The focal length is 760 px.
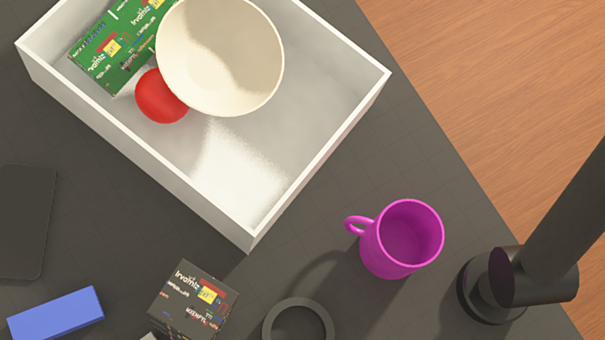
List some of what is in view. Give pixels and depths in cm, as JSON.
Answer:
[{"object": "box", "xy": [192, 305], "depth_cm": 83.0}, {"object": "mug", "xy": [400, 237], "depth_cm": 109.7}, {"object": "bowl", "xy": [219, 55], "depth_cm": 107.5}, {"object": "block", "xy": [57, 316], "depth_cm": 97.1}]

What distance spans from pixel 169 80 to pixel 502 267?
49.5 cm

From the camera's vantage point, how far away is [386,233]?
1096 millimetres

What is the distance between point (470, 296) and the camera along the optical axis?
3.460 feet

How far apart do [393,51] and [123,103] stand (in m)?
1.087

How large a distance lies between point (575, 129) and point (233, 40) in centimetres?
127.7

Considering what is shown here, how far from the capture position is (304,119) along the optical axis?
1130 millimetres

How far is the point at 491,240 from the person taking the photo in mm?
1120

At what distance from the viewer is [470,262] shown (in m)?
1.072

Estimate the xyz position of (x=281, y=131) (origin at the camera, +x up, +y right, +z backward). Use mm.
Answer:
(56, -30, -1119)

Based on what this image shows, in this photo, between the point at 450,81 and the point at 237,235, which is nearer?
the point at 237,235

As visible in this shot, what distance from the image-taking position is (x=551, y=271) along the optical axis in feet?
2.913

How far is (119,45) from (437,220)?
1.632 ft

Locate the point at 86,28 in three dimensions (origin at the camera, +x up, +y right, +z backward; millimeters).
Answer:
(208, -317, -1111)

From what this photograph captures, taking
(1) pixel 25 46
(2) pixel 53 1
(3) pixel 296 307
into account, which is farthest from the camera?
(2) pixel 53 1

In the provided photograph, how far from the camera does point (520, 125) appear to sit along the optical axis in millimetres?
2023

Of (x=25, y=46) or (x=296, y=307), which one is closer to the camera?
(x=25, y=46)

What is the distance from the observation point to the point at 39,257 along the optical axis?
1.012 metres
